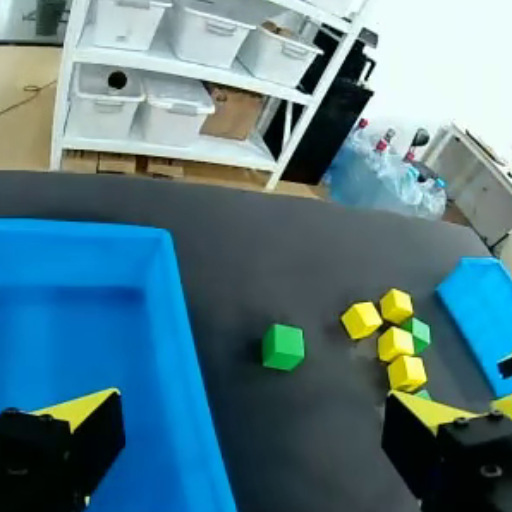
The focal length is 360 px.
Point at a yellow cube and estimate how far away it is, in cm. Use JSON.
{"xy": [359, 320], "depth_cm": 38.7}
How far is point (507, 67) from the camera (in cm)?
198.8
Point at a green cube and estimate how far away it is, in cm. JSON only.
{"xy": [282, 346], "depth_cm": 31.6}
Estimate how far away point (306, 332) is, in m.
0.375
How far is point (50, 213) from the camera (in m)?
0.335
